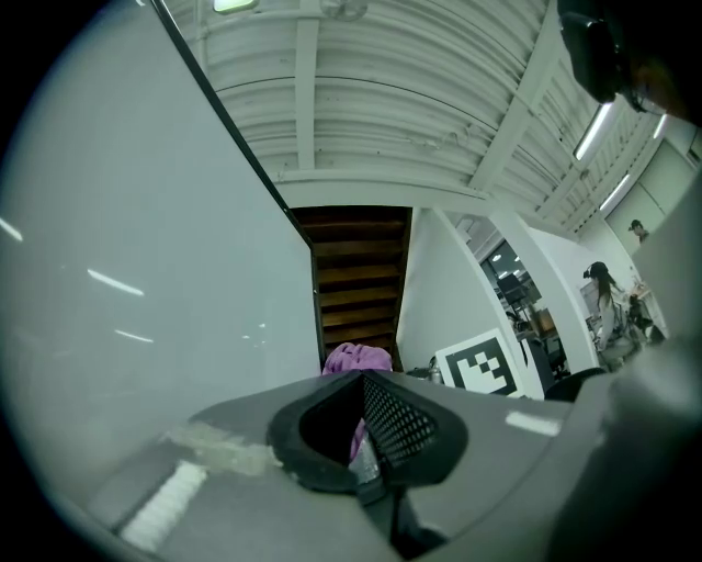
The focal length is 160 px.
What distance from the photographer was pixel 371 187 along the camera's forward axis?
3.669ft

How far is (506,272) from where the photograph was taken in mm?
5523

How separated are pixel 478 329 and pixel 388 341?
4.610 ft

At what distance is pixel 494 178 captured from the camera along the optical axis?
1.172 metres

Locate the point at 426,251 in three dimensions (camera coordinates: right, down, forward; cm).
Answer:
(69.9, -34.7, 158.2)

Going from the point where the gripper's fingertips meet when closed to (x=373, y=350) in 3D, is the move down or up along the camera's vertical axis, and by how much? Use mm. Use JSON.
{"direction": "down", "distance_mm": 32}

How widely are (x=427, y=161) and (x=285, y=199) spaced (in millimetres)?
1229

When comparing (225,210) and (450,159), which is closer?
(225,210)

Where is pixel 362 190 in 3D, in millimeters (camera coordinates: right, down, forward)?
(45, -713, 1133)

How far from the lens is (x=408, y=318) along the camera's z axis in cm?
201.4

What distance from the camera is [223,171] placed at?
0.099 meters

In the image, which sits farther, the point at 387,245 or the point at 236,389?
the point at 387,245

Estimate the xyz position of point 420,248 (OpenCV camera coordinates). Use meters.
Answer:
(0.671, -0.396, 1.655)

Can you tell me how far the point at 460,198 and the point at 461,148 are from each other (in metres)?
0.467

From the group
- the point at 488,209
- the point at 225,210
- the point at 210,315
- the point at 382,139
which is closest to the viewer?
the point at 210,315

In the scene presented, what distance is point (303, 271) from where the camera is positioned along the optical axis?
0.746 feet

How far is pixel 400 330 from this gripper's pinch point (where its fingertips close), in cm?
227.1

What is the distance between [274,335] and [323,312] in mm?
1808

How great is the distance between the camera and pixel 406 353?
2.086 meters

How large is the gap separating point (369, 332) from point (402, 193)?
161.6 centimetres

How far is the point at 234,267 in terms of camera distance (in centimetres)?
10.3

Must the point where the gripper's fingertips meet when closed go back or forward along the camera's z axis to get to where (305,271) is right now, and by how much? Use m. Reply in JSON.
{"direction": "forward", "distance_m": 0.127}

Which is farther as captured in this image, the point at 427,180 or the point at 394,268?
the point at 394,268

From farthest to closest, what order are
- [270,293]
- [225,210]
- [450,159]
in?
1. [450,159]
2. [270,293]
3. [225,210]

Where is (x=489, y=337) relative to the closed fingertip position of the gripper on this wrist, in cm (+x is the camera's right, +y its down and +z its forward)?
(11.6, -0.6, 1.7)

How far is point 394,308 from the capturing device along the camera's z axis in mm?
2062

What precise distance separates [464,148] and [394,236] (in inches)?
43.46
